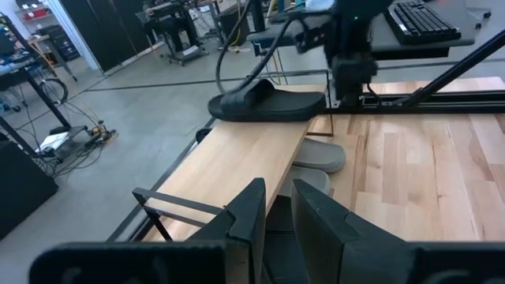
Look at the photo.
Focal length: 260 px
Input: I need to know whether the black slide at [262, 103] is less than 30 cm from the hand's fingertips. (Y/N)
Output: N
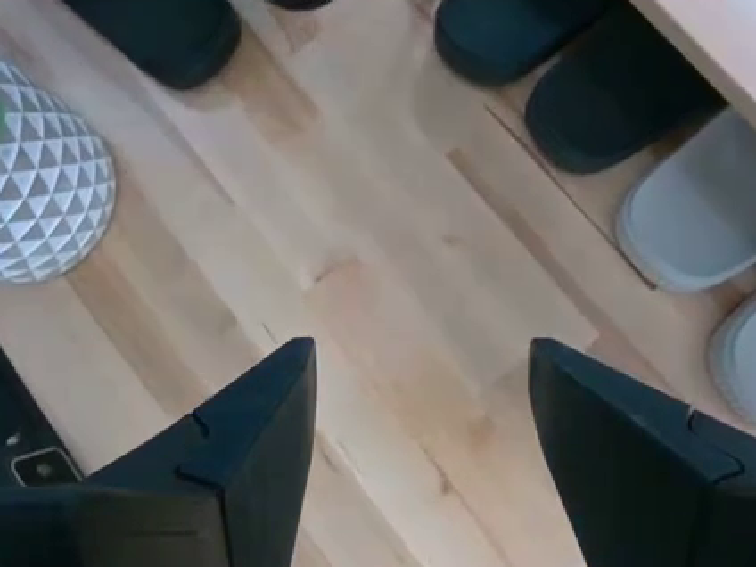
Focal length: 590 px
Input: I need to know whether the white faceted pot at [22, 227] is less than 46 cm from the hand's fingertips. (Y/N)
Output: Y
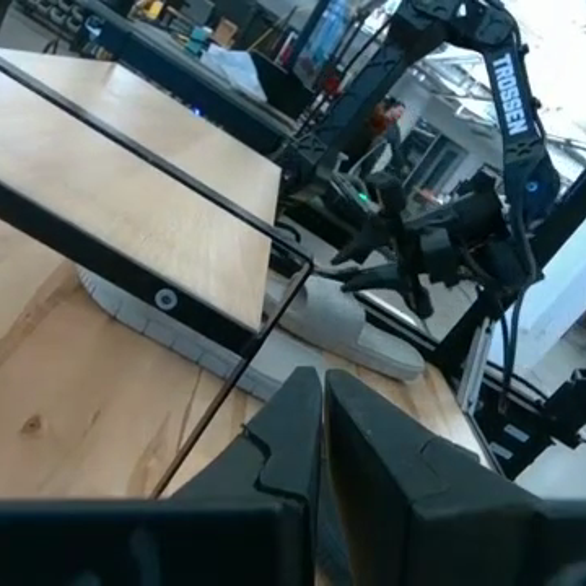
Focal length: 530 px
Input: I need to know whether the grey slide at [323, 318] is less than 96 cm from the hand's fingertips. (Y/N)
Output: Y
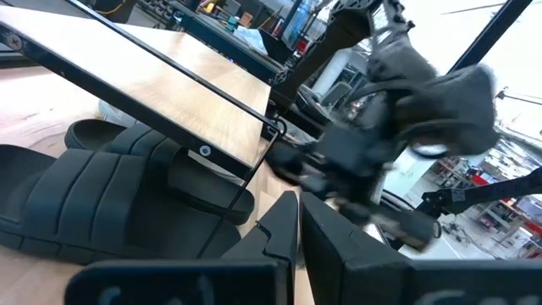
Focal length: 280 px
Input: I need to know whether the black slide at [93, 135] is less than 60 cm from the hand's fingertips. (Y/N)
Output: Y
